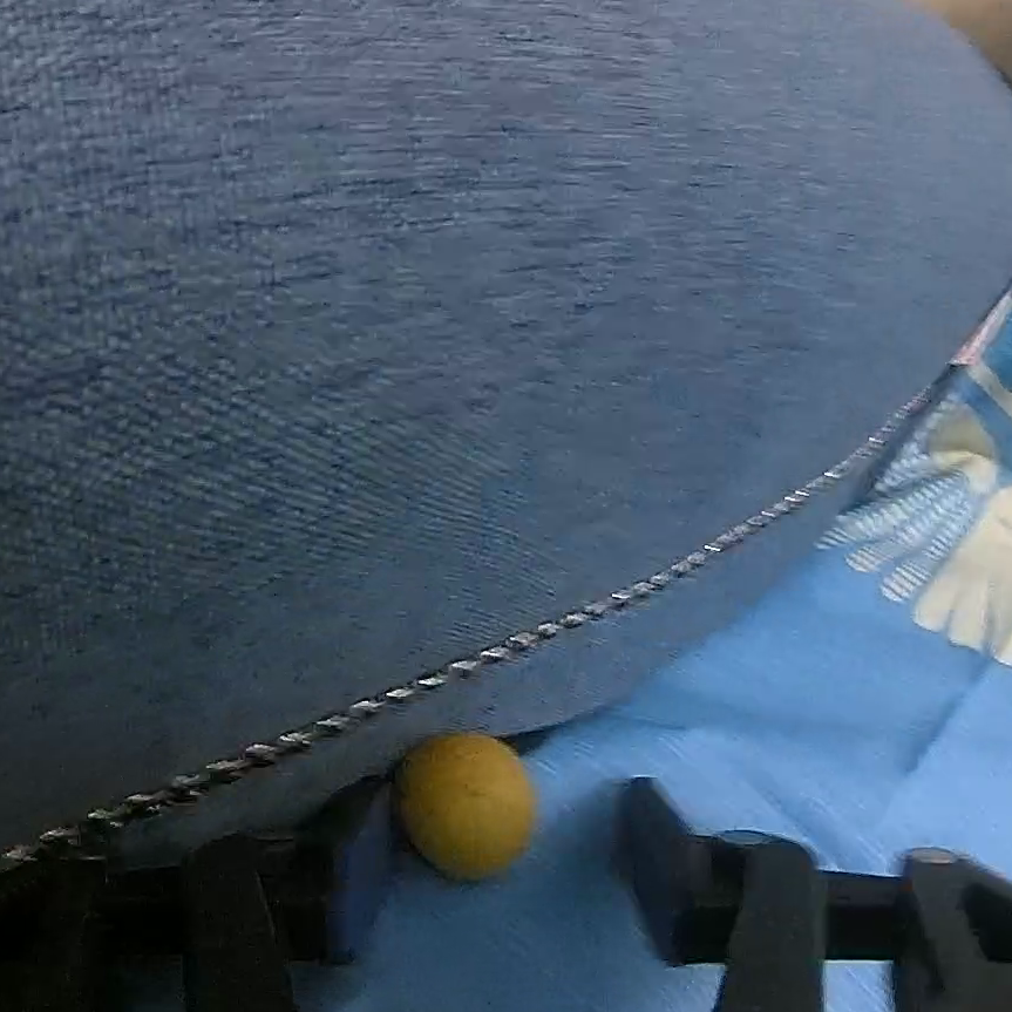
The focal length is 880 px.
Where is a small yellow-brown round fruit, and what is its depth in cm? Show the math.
Pixel: (462, 789)
Edge pixels: (407, 834), (526, 774)
Span in the image = sqrt((526 - 407)**2 + (834 - 774)**2) = 133 px
Actual span ~ 2.3 cm
Distance from the camera = focal length * actual span / span in the image = 880 * 2.3 / 133 = 15.2 cm
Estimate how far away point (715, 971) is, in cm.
15.3
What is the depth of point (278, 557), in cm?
7.9
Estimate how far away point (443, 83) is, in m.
0.066
